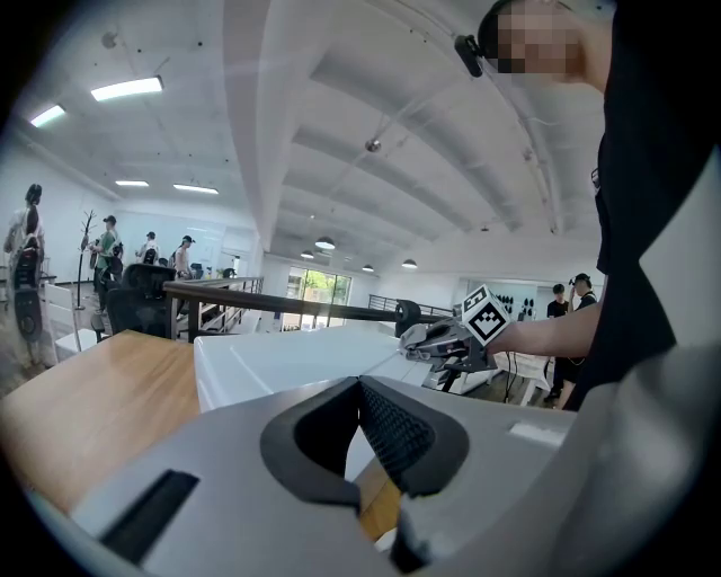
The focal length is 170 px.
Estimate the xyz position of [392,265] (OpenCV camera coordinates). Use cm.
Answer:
(117.1, -89.9, 614.4)

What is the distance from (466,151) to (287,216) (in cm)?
520.7

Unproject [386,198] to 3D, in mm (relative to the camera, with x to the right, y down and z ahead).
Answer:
(679, -2357, 4072)

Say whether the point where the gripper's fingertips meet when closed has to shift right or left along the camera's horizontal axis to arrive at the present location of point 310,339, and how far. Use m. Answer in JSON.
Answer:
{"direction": "left", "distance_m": 0.124}

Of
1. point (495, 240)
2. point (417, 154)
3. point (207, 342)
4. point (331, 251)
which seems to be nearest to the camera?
point (207, 342)

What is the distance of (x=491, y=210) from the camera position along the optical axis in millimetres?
3479

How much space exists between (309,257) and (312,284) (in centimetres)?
93.9

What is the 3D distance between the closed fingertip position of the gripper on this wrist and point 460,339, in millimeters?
243

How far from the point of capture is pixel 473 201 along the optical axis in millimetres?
3410

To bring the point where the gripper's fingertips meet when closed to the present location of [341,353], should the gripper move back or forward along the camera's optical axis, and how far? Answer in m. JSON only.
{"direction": "forward", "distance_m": 0.219}

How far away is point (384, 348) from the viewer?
40.0cm

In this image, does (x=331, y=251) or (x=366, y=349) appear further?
(x=331, y=251)

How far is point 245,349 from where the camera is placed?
23.8 centimetres

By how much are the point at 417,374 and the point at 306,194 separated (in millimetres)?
4937

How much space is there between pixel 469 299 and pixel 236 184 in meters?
5.72

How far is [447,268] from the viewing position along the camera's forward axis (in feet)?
17.23

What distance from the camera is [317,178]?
3.61 metres

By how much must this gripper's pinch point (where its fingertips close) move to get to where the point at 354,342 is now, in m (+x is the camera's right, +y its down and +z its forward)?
(-0.024, 0.079, 0.311)

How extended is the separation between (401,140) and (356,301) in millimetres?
4757

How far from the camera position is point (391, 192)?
12.376ft

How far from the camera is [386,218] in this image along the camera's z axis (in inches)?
185.42

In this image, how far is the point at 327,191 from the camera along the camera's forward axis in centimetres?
397.7

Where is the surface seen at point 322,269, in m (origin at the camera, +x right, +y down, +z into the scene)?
(-1.326, -0.698, 5.841)

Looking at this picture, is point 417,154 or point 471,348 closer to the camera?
point 471,348

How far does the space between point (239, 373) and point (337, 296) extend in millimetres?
5784

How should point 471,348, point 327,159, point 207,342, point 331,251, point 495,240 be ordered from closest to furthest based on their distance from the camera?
point 207,342, point 471,348, point 327,159, point 495,240, point 331,251
